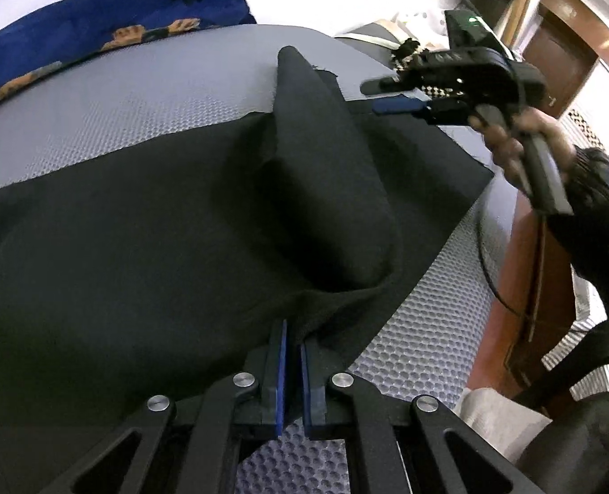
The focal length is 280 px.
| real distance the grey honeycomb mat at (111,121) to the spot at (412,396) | 309 millimeters |
